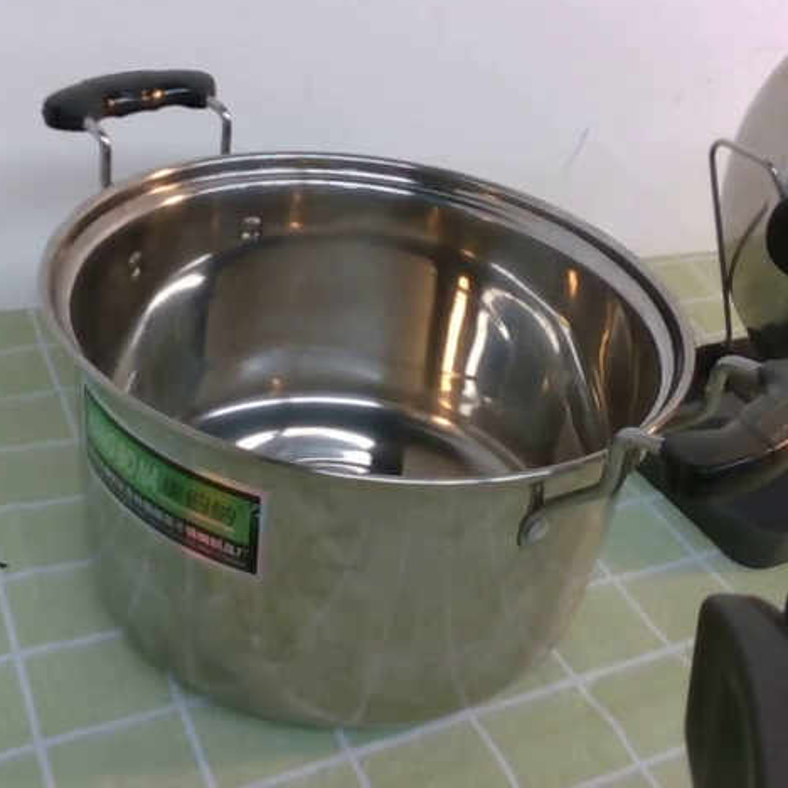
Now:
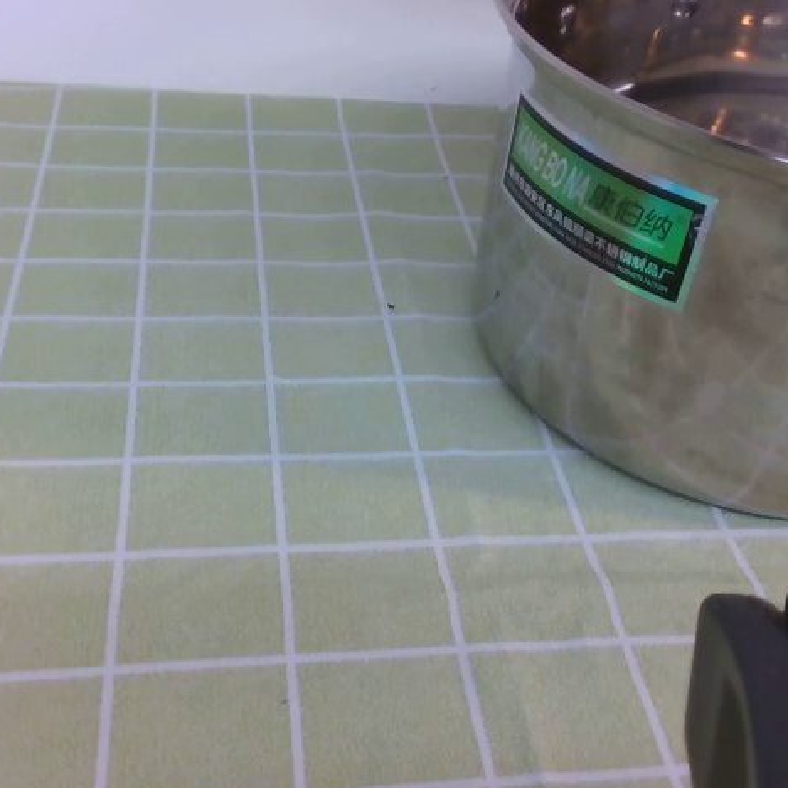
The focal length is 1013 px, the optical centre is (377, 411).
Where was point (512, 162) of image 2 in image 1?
[91, 443]
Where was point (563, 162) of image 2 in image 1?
[131, 453]
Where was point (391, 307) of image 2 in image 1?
[3, 566]
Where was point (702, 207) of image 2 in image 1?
[257, 499]
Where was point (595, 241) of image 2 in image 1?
[174, 524]
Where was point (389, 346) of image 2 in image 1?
[4, 615]
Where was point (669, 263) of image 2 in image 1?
[242, 543]
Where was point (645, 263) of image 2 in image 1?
[222, 543]
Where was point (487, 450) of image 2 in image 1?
[114, 720]
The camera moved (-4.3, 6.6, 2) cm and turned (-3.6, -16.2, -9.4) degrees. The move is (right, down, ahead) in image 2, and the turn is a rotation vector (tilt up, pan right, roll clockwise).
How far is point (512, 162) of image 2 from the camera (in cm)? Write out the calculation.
Match in image 1: (91, 443)
Lens distortion: small
Corrected for the turn = (91, 443) rotated by (3.6, 16.2, 9.4) degrees = (387, 357)
Shift in y = 357 - 162 = 195 px
Pixels from centre = 357 - 411 = -54 px
Depth = (focal length * move down - pixels from centre * move ahead) / shift = (1013 * 6.6 - (-54) * 2) / 195 = (6685.8 - (-108)) / 195 = 6793.8 / 195 = 34.8 cm
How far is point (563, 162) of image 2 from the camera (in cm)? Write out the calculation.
Match in image 1: (131, 453)
Lens distortion: small
Corrected for the turn = (131, 453) rotated by (3.6, 16.2, 9.4) degrees = (423, 372)
Shift in y = 372 - 162 = 210 px
Pixels from centre = 372 - 411 = -39 px
Depth = (focal length * move down - pixels from centre * move ahead) / shift = (1013 * 6.6 - (-39) * 2) / 210 = (6685.8 - (-78)) / 210 = 6763.8 / 210 = 32.2 cm
